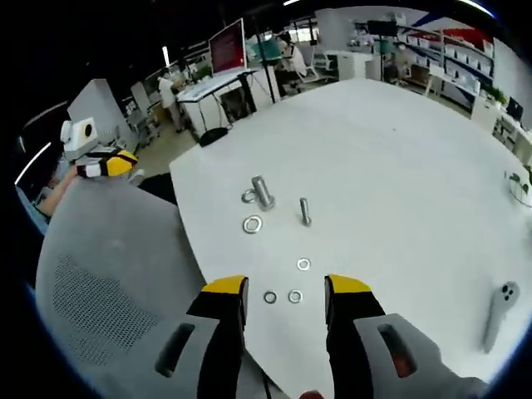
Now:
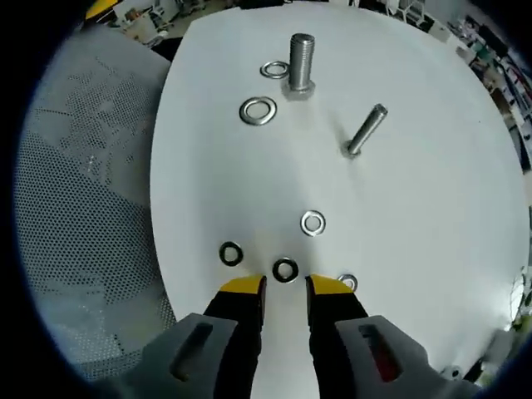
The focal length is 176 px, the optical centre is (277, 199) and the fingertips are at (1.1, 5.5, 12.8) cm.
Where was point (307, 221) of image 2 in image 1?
[300, 264]
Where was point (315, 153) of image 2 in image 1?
[290, 232]
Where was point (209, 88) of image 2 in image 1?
[217, 220]
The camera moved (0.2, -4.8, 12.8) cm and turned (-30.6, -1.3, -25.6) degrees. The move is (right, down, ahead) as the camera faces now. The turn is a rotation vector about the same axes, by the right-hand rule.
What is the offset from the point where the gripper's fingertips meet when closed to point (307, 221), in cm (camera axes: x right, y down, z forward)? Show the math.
In image 1: (300, 264)
Lens distortion: too large to triangulate
Estimated depth ≈ 13.3 cm
Right of the camera = (x - centre x) × depth / focal length = (307 - 277) × 13.3 / 176 = 2.3 cm
Down from the camera = (y - centre y) × depth / focal length = (221 - 199) × 13.3 / 176 = 1.7 cm
Offset = (right, down, depth) - fingertips = (2.3, 1.7, 13.3) - (1.1, 5.5, 12.8) = (1.2, -3.8, 0.5) cm
Between the fingers? no
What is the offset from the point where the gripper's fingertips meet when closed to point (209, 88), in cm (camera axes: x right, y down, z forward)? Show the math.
In image 1: (217, 220)
Lens distortion: too large to triangulate
Estimated depth ≈ 16.5 cm
Right of the camera ≈ -8.0 cm
Down from the camera ≈ -13.1 cm
Offset = (right, down, depth) - fingertips = (-8.0, -13.1, 16.5) - (1.1, 5.5, 12.8) = (-9.1, -18.6, 3.7) cm
Between the fingers? no
